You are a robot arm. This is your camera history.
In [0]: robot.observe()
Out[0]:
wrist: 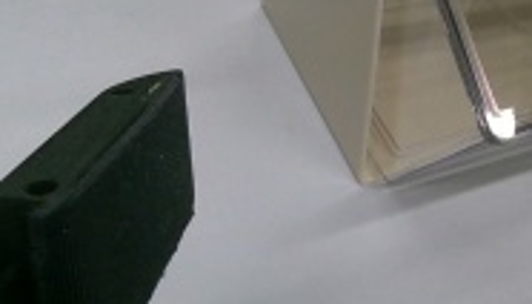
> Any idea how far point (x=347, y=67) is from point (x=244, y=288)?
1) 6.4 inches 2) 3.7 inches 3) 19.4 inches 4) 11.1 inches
2
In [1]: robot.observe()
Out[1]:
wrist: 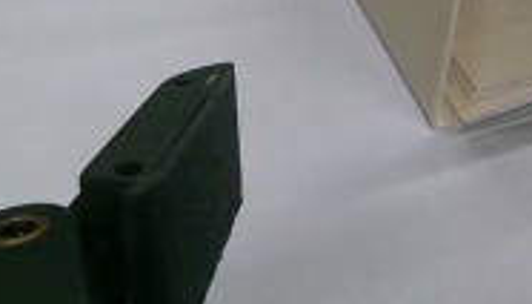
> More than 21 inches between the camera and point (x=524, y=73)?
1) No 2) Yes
1
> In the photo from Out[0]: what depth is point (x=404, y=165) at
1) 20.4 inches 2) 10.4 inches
2
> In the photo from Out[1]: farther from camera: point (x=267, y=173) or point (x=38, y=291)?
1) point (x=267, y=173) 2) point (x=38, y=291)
1
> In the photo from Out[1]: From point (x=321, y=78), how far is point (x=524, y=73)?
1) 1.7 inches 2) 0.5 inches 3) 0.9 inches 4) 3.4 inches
4
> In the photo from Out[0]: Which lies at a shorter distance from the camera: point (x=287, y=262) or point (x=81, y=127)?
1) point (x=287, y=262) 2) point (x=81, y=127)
2
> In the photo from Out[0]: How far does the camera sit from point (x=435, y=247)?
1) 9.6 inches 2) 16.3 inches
1
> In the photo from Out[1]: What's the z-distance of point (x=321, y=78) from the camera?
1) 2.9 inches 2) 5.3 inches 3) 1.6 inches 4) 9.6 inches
4
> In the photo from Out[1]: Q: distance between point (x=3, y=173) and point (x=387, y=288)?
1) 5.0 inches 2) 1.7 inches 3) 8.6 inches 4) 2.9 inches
1
